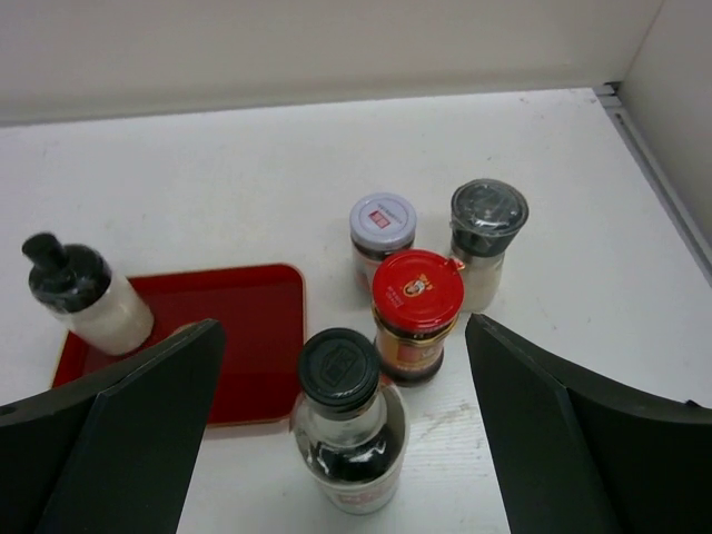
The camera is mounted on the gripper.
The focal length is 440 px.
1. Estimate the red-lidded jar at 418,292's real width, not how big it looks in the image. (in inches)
approximately 2 in
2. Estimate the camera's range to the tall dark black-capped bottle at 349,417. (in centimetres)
approximately 17 cm
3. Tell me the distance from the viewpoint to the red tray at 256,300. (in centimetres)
approximately 46 cm
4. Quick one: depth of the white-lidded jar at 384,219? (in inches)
approximately 16 in
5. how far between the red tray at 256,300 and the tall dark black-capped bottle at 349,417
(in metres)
approximately 0.31 m
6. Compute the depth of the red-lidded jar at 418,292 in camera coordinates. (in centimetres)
approximately 31 cm
